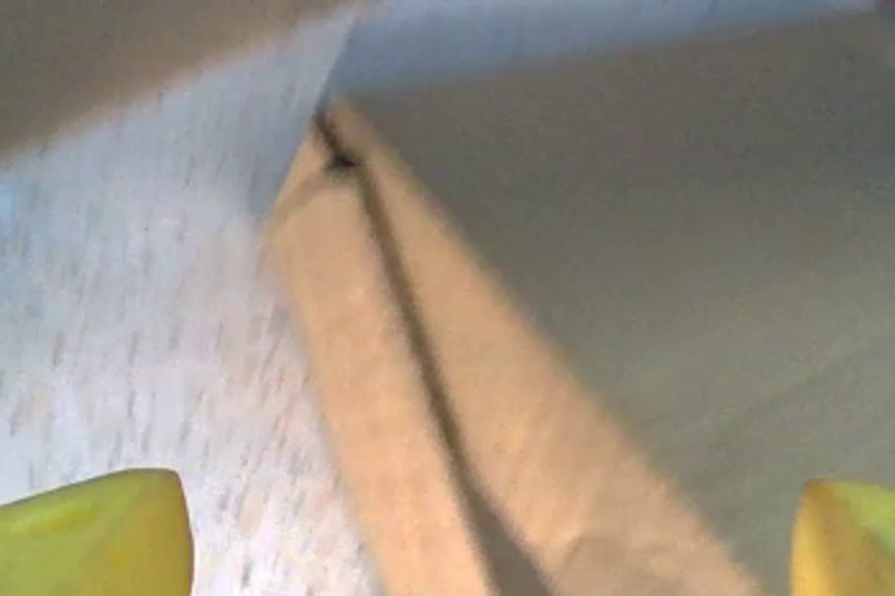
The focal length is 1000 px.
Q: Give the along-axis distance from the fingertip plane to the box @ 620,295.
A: 95 mm.
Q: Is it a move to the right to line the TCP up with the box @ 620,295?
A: Yes.
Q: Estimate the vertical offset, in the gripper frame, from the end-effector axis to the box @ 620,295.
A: Down: 39 mm.
